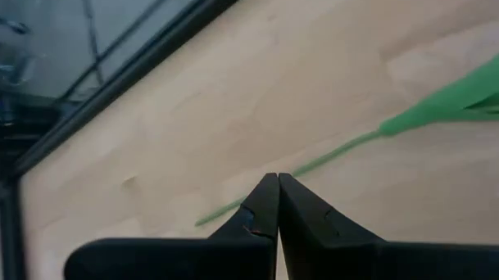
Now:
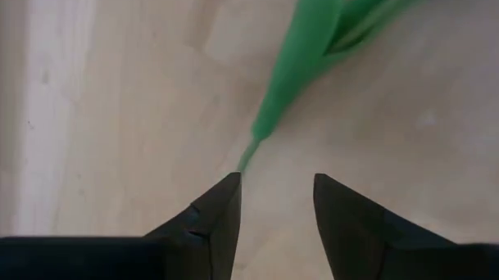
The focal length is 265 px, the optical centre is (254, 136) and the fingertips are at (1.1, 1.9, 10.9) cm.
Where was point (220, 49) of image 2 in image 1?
[398, 71]
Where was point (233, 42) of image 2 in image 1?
[409, 70]
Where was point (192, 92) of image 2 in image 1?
[357, 82]
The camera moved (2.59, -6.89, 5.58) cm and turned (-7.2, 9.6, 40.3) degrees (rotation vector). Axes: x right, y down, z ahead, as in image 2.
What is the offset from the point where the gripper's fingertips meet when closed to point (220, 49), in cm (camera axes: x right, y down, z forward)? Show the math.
Match in image 1: (398, 71)
Lens distortion: small
Corrected for the turn = (398, 71) rotated by (7.2, -9.6, -40.3) degrees = (269, -23)
Disparity in y = -23 - 49 = -72 px
Pixels from centre = -23 - 136 = -159 px
Depth = (focal length * move down - pixels from centre * move ahead) / disparity = (265 * (-6.89) - (-159) * 5.58) / (-72) = (-1825.85 - (-887.22)) / (-72) = -938.63 / (-72) = 13.0 cm
Right of the camera = (x - centre x) * depth / focal length = (220 - 254) * 13.0 / 265 = -1.7 cm
Down from the camera = (y - centre y) * depth / focal length = (49 - 136) * 13.0 / 265 = -4.3 cm
From the fingertips = (right, down, depth) - fingertips = (-1.7, -4.3, 13.0) - (1.1, 1.9, 10.9) = (-2.8, -6.2, 2.1) cm
Is that point where the fingertips would close? no
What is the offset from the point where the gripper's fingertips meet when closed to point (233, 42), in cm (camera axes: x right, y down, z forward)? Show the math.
Match in image 1: (409, 70)
Lens distortion: small
Corrected for the turn = (409, 70) rotated by (7.2, -9.6, -40.3) degrees = (277, -30)
Disparity in y = -30 - 42 = -72 px
Pixels from centre = -30 - 136 = -166 px
Depth = (focal length * move down - pixels from centre * move ahead) / disparity = (265 * (-6.89) - (-166) * 5.58) / (-72) = (-1825.85 - (-926.28)) / (-72) = -899.57 / (-72) = 12.5 cm
Right of the camera = (x - centre x) * depth / focal length = (233 - 254) * 12.5 / 265 = -1.0 cm
Down from the camera = (y - centre y) * depth / focal length = (42 - 136) * 12.5 / 265 = -4.4 cm
From the fingertips = (right, down, depth) - fingertips = (-1.0, -4.4, 12.5) - (1.1, 1.9, 10.9) = (-2.1, -6.3, 1.6) cm
Is that point where the fingertips would close? no
